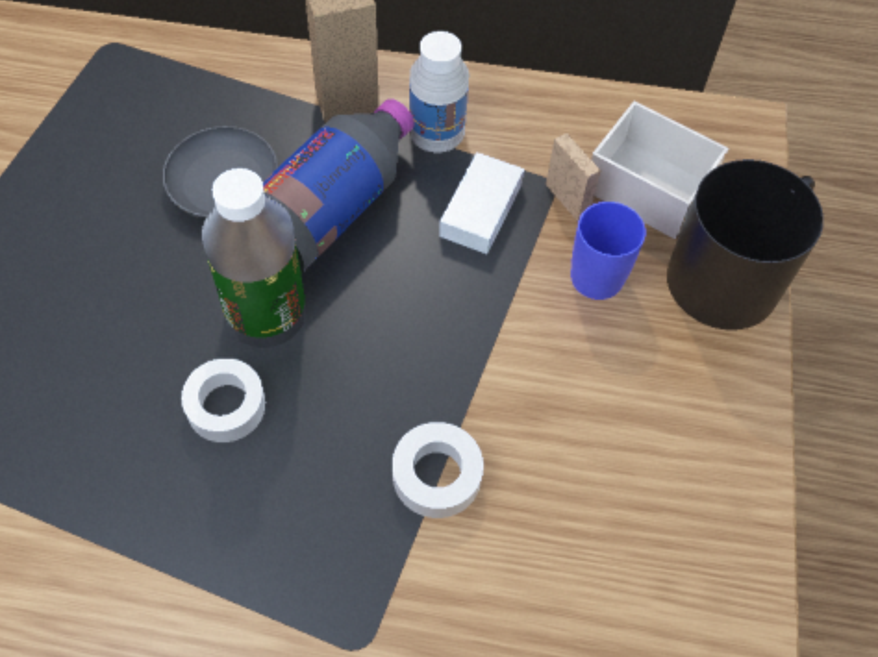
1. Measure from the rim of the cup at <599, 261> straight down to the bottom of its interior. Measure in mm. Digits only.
60
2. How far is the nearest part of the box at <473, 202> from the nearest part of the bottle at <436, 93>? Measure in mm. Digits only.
26
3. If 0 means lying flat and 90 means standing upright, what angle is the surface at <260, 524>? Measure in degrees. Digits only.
0
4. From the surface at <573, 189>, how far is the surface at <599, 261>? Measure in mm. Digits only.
84
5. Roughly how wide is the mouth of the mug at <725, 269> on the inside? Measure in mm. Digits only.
82
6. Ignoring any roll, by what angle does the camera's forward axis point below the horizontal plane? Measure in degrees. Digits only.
61
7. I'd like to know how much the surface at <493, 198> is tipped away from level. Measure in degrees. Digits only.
1
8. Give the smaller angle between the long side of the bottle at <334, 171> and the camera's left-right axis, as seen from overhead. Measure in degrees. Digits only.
53
